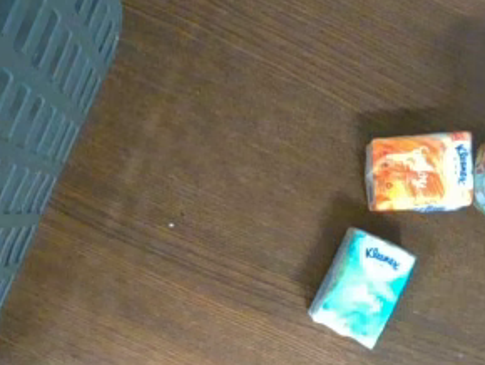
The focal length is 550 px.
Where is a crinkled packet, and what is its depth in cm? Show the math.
Position in the image: (362, 287)
Opposite edges: (340, 332), (384, 242)
Size in pixels = sqrt((384 - 340)^2 + (332 - 242)^2) = 100 px
Actual size: about 7.2 cm
Distance from the camera = focal length * actual size / size in pixels = 550 * 7.2 / 100 = 39.6 cm
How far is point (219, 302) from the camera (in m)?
0.420
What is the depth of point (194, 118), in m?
0.414
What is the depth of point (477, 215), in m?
0.423
